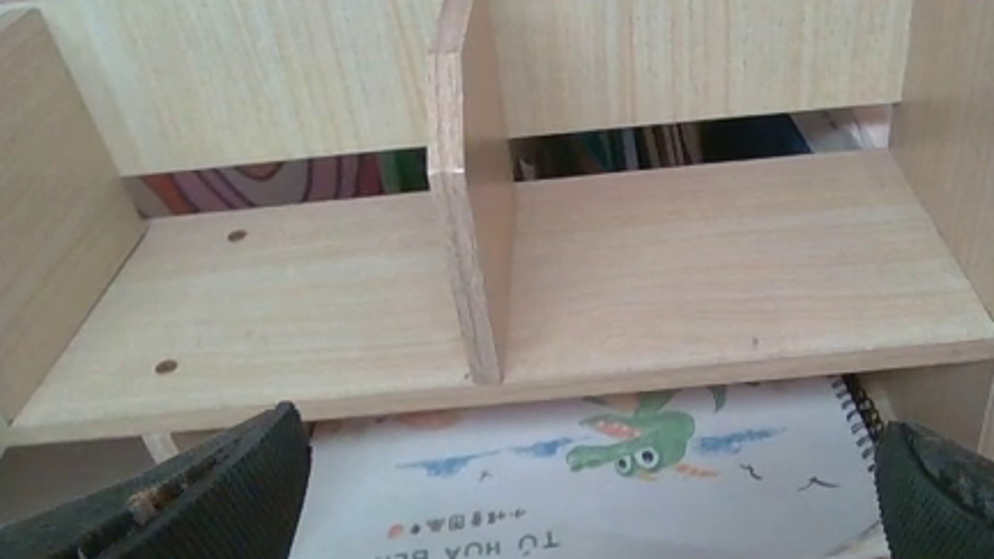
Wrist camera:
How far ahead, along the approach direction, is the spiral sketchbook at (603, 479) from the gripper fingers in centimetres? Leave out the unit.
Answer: 14.1
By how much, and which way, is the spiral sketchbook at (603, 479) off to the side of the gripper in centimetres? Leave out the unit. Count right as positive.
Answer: 0.2
